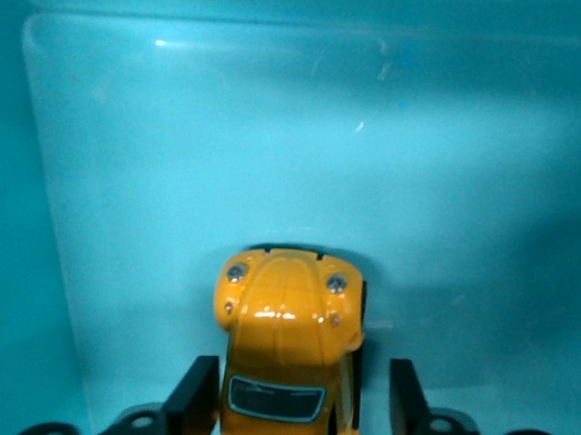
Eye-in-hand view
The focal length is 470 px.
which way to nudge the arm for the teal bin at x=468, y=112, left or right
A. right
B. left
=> A
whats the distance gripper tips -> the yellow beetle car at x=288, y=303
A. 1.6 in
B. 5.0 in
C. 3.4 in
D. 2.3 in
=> A
